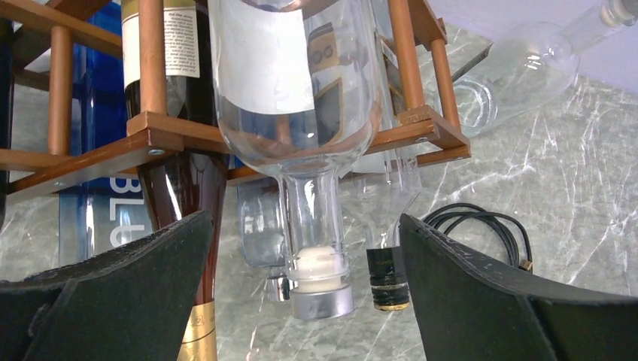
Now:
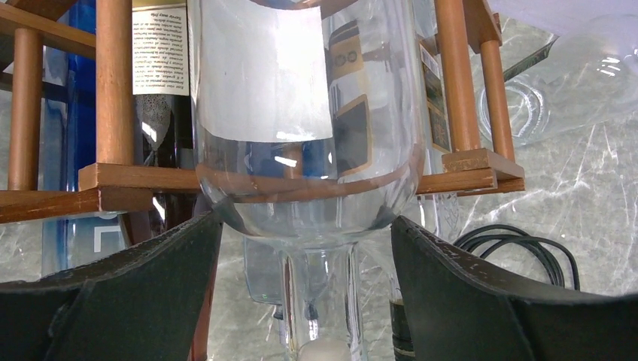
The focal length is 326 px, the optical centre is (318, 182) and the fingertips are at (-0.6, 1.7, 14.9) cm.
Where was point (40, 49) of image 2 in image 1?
[71, 45]
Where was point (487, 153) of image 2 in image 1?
[428, 109]
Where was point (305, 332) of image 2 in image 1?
[301, 241]
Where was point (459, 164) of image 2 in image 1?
[409, 118]
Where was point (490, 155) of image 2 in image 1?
[431, 111]
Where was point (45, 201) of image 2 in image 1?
[92, 152]
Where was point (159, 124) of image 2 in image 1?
[176, 98]
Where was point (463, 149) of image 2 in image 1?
[412, 107]
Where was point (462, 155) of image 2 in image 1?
[411, 112]
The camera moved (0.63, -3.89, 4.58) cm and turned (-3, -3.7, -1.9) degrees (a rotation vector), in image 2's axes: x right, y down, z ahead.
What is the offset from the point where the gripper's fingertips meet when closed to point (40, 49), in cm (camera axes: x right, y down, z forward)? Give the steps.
Match in image 1: (71, 45)
Lens distortion: small
Without the rotation = (71, 45) rotated by (3, 3.7, 1.9) degrees = (102, 24)
Shift in x = 102 - 40 = 62 px
Pixels from centre = 102 - 318 = -216 px
Depth = (focal length * move right - pixels from centre * move ahead) / shift = (326 * 0.63 - (-216) * 4.58) / 62 = (205.38 - (-989.28)) / 62 = 1194.66 / 62 = 19.3 cm
Right of the camera ≈ -16.7 cm
Down from the camera ≈ -8.0 cm
Offset = (right, down, depth) - fingertips = (-16.7, -8.0, 19.3) - (-0.6, 1.7, 14.9) = (-16.1, -9.7, 4.4) cm
Between the fingers? no
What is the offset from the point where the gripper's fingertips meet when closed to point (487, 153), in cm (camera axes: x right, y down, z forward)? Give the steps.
Match in image 1: (428, 109)
Lens distortion: small
Without the rotation = (428, 109) rotated by (3, 3.7, 1.9) degrees = (456, 93)
Shift in y = 93 - 153 = -60 px
Pixels from centre = 93 - 182 = -89 px
Depth = (focal length * move down - pixels from centre * move ahead) / shift = (326 * (-3.89) - (-89) * 4.58) / (-60) = (-1268.14 - (-407.62)) / (-60) = -860.52 / (-60) = 14.3 cm
Right of the camera = (x - centre x) * depth / focal length = (487 - 318) * 14.3 / 326 = 7.4 cm
Down from the camera = (y - centre y) * depth / focal length = (153 - 182) * 14.3 / 326 = -1.3 cm
Offset = (right, down, depth) - fingertips = (7.4, -1.3, 14.3) - (-0.6, 1.7, 14.9) = (8.0, -3.0, -0.6) cm
Between the fingers? no
